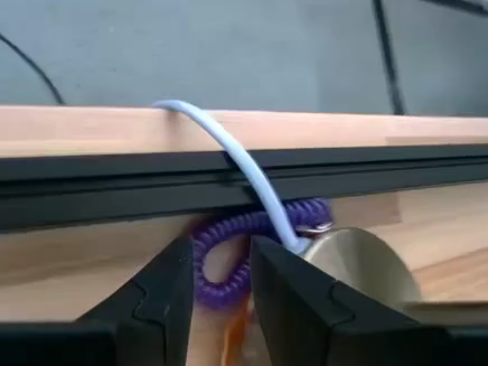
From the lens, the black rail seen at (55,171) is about 0.104 metres away.
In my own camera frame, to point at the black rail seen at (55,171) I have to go up.
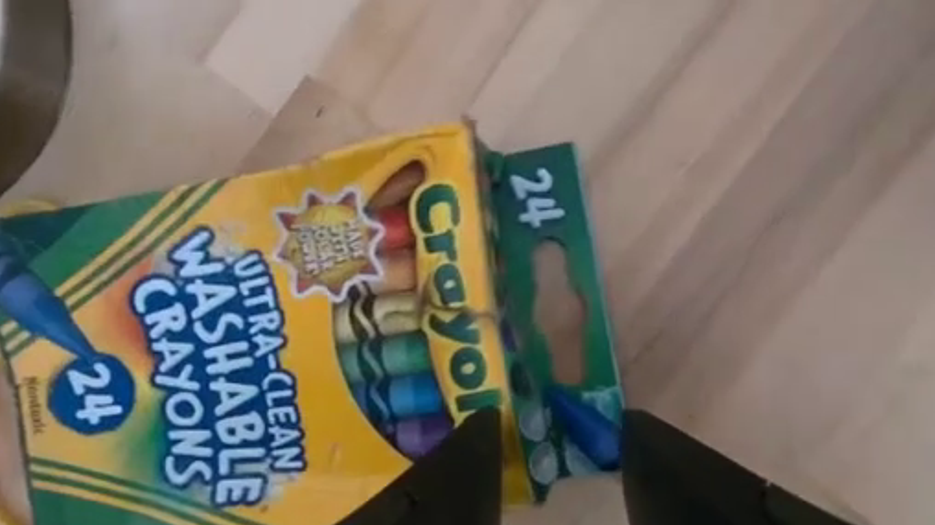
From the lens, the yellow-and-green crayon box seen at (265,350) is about 0.111 metres away.
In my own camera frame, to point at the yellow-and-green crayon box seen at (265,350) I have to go up.
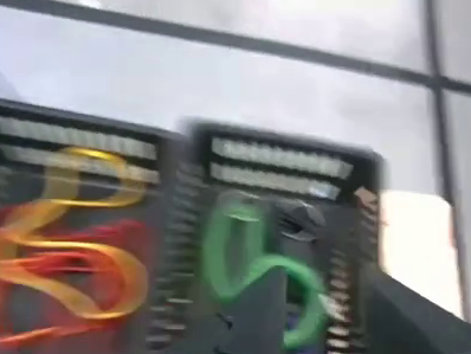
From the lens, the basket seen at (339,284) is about 0.226 metres away.
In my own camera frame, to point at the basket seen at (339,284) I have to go down.
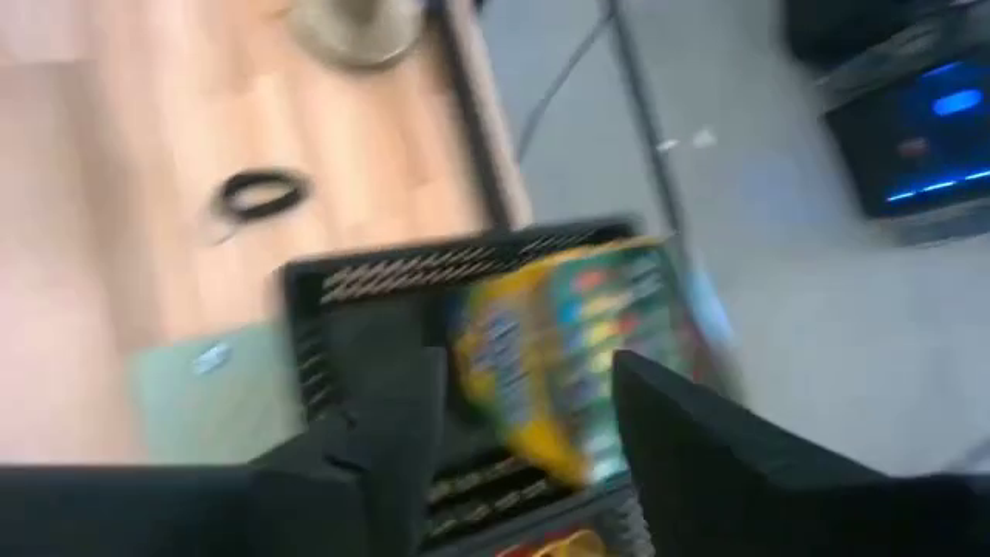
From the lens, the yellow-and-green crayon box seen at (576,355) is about 0.155 metres away.
